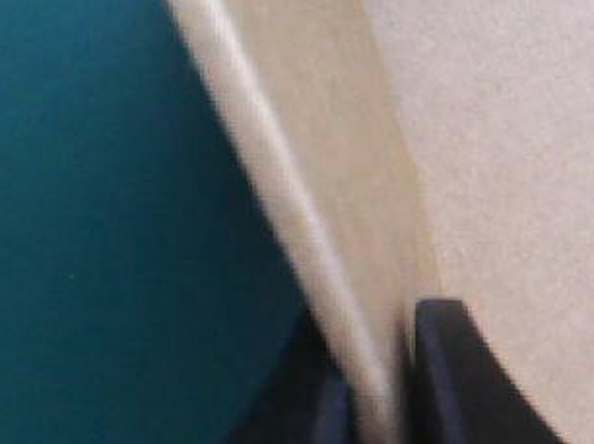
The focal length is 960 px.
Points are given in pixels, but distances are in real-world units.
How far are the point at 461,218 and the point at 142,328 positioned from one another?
0.225 feet

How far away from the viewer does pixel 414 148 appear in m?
0.185

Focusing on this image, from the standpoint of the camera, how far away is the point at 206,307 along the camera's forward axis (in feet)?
0.662

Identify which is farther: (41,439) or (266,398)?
(41,439)

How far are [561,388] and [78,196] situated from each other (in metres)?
0.105

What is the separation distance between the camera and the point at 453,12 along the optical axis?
0.176 m

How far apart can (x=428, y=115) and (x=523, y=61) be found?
2.1 centimetres

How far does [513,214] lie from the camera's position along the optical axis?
0.188 meters

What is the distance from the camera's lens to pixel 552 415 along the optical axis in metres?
0.201

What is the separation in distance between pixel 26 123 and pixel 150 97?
0.079ft

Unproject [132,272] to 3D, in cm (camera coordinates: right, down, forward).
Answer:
(-3.3, 1.0, 19.9)

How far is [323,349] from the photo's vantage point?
10.3 centimetres

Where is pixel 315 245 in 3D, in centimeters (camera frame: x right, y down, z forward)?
(0.2, 0.2, 8.9)

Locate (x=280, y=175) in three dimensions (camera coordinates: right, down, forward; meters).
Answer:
(-0.001, -0.004, 0.086)

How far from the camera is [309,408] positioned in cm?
9.2

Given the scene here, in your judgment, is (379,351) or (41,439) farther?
(41,439)

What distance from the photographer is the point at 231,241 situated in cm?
19.8

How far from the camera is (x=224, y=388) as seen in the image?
206 mm

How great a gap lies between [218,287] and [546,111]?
0.247 feet
